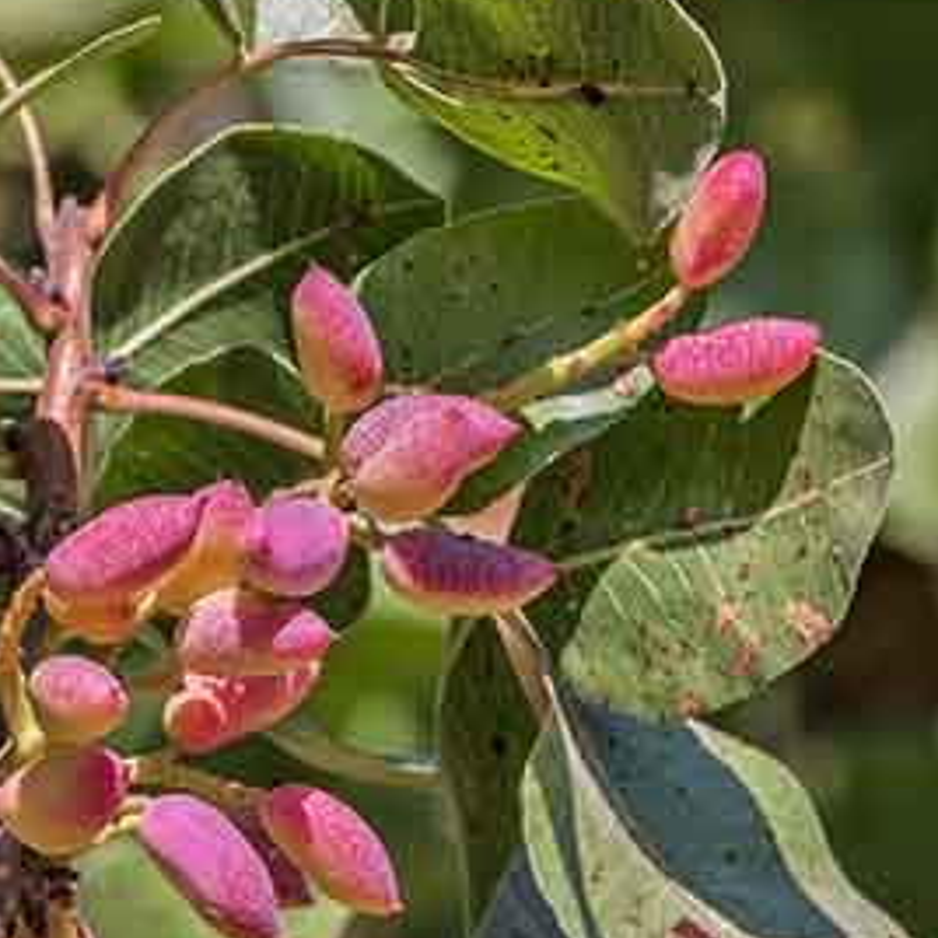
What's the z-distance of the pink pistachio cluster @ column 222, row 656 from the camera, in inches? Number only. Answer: 22.8
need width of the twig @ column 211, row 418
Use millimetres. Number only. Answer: 3
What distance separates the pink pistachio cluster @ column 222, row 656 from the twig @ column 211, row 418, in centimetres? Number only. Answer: 5.2
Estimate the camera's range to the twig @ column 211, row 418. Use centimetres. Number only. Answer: 62.5
